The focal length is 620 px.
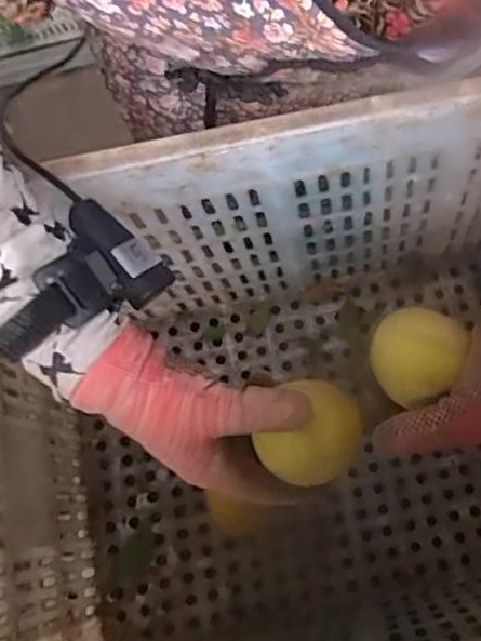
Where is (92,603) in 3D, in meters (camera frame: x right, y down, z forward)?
(-0.132, 0.268, 0.613)

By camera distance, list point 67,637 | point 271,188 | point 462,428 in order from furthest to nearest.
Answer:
point 67,637 → point 271,188 → point 462,428

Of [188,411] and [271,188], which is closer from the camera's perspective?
[188,411]

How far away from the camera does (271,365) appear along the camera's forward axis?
25.59 inches

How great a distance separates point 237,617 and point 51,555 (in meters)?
0.176

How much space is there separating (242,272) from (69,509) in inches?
10.87

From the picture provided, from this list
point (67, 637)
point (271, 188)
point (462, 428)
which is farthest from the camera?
point (67, 637)

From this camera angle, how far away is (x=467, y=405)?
13.38 inches

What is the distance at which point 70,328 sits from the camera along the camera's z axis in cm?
35.5

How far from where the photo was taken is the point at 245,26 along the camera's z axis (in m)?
0.237

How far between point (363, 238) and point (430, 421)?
0.262 m

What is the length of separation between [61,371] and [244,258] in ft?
0.841

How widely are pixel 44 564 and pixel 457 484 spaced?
1.232 feet

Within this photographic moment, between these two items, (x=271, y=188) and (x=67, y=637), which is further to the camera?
(x=67, y=637)

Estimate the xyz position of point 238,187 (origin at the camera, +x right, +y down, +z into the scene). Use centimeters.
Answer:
(0.3, -9.7, 46.6)

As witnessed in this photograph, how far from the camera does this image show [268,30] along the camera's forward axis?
235mm

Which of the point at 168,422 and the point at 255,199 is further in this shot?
the point at 255,199

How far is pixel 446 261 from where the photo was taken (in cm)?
64.2

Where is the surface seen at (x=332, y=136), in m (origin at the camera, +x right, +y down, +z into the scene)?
(0.065, -0.124, 0.419)

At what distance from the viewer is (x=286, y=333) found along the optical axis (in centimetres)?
65.7

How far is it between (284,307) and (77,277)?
1.081 feet

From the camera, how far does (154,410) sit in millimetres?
357

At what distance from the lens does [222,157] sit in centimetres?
42.9
